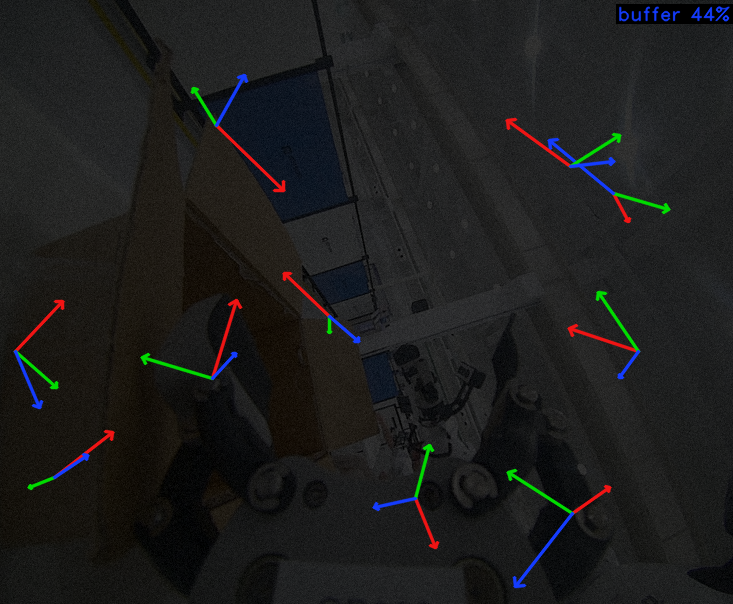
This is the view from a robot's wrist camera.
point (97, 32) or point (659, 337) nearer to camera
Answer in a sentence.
Of point (97, 32) and point (659, 337), the one in front from the camera's view is point (97, 32).
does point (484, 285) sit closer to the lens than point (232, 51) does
no
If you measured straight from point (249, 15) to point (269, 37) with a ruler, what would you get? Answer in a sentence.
Measured point to point, point (249, 15) and point (269, 37) are 0.15 m apart.
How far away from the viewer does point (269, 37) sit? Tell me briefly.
By my estimate, point (269, 37) is 1.62 m from the camera.
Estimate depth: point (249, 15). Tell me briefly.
The image puts point (249, 15) at a depth of 1.49 m.
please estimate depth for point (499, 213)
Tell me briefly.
Point (499, 213) is at a depth of 5.14 m.
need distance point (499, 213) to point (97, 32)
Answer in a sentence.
In the real scene, point (499, 213) and point (97, 32) are separated by 5.48 m, point to point.
